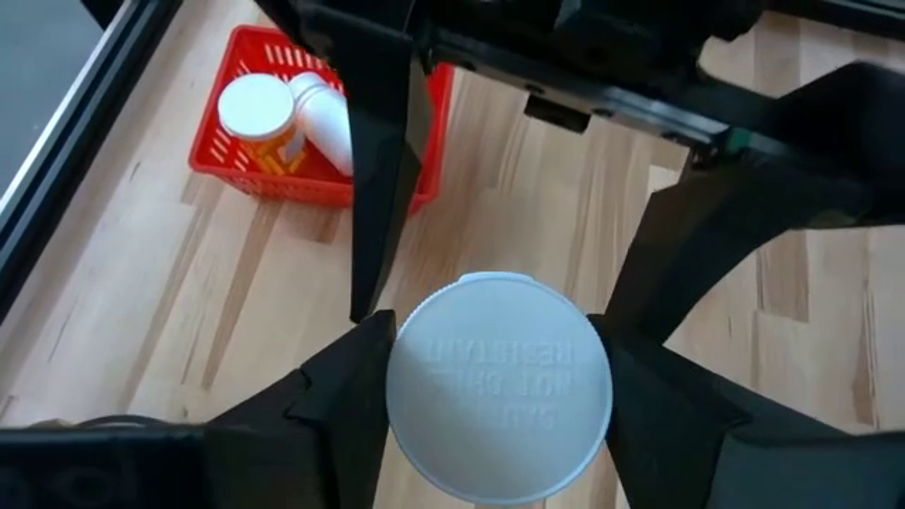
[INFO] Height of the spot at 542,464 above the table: 22 centimeters
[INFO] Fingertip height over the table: 20 centimeters
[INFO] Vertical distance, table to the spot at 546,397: 22 centimeters
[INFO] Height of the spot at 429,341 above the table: 22 centimeters
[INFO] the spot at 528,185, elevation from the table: 0 centimeters
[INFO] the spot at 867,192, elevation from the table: 23 centimeters
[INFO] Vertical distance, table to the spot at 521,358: 22 centimeters
